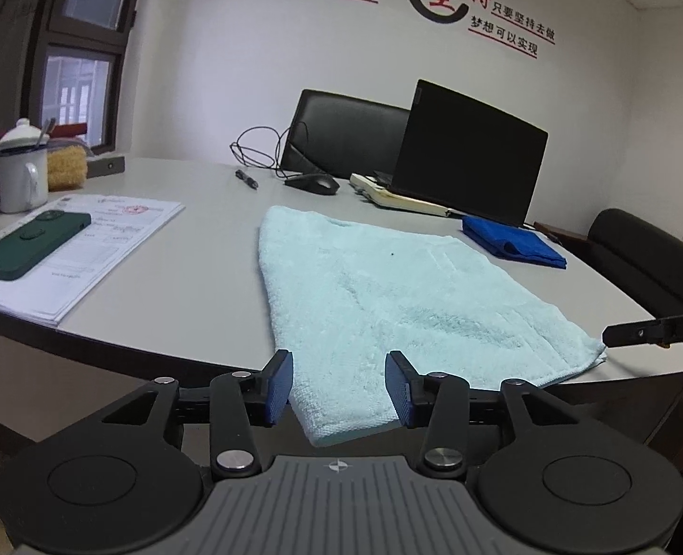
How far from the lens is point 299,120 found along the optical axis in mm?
1059

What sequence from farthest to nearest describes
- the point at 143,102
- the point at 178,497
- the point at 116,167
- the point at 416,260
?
the point at 143,102 > the point at 116,167 > the point at 416,260 > the point at 178,497

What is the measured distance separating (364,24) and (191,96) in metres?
1.017

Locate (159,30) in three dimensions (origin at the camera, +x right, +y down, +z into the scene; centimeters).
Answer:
(-98.1, -131.8, 137.5)

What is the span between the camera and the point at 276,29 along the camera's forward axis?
1.528 meters

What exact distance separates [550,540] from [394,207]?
61.6 cm

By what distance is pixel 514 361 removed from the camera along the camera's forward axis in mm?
238

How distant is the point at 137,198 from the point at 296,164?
67.0 cm

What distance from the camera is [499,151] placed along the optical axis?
0.619 metres

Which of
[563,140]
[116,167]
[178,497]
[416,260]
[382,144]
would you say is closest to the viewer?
[178,497]

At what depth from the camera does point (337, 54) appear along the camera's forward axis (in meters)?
1.626

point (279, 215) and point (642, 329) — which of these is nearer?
point (642, 329)

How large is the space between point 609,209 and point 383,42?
195.6 centimetres

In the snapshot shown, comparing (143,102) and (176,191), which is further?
(143,102)

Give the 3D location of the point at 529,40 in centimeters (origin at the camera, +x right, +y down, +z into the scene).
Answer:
(118.2, -147.5, 161.8)

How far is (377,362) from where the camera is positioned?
216mm

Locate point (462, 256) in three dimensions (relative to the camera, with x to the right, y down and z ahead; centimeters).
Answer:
(14.7, -2.5, 41.4)

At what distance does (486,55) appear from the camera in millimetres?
1667

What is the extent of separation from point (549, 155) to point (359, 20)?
4.814 feet

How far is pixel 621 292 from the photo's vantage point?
0.461 metres

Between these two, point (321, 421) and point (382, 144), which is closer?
point (321, 421)

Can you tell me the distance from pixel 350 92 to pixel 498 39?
3.280 feet

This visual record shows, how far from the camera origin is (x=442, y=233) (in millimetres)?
548
